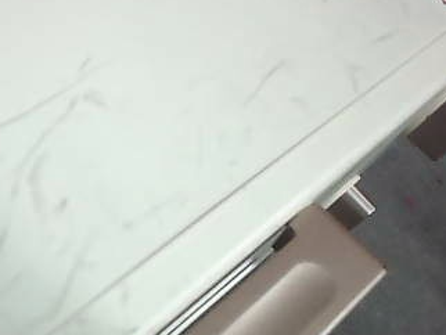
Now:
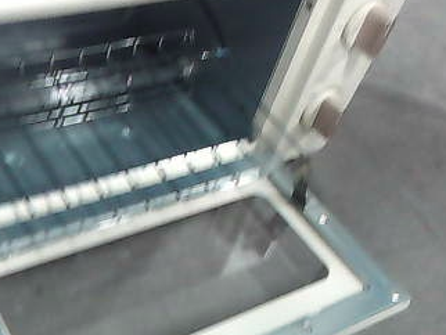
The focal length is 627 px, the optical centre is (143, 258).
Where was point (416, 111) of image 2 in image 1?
hidden
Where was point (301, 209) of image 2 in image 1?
hidden
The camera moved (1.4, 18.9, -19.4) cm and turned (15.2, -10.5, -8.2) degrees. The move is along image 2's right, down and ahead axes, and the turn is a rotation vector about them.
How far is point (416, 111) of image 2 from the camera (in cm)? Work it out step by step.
Match in image 1: hidden, so can't triangulate
Depth by eye ~ 65.6 cm
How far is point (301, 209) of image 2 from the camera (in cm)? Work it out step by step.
Match in image 1: hidden, so can't triangulate
Depth by eye ~ 51.6 cm
